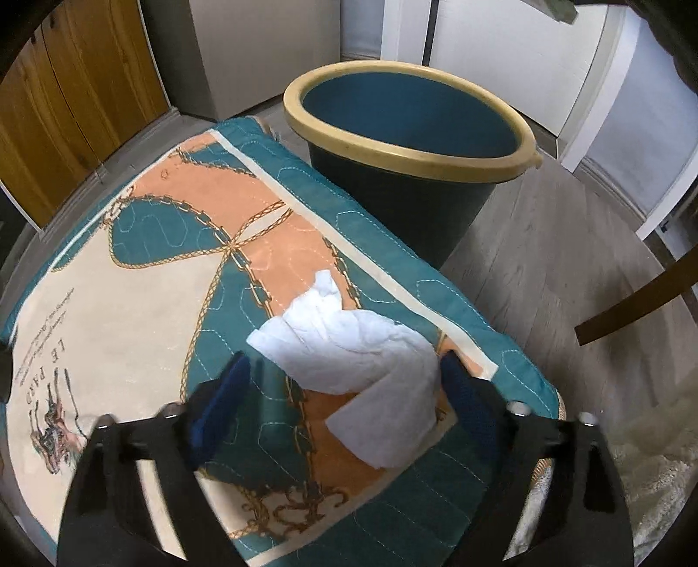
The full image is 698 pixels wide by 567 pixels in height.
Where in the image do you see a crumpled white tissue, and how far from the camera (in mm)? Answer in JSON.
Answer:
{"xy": [349, 362], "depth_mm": 116}

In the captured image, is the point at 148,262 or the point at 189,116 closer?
the point at 148,262

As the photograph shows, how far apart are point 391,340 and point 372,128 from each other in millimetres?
338

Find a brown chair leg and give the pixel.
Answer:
[645,301]

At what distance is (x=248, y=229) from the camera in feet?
0.54

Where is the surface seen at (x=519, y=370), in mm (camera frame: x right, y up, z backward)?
(96, -47, -121)

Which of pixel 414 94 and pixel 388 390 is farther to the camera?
pixel 414 94

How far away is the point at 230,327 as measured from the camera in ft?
0.45

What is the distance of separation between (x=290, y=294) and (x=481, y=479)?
14.3cm

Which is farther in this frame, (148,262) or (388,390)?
(148,262)

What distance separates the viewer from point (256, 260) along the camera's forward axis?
0.15 m

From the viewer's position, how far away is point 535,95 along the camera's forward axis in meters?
0.68

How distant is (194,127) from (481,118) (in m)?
0.83

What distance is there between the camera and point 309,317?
0.423ft

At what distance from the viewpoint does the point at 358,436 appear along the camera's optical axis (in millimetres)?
102

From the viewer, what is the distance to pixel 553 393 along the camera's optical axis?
0.373 ft

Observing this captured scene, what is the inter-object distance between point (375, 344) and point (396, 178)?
122mm

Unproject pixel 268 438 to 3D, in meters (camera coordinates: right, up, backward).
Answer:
(-0.037, -0.072, -0.109)

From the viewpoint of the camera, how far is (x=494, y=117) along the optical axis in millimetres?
238
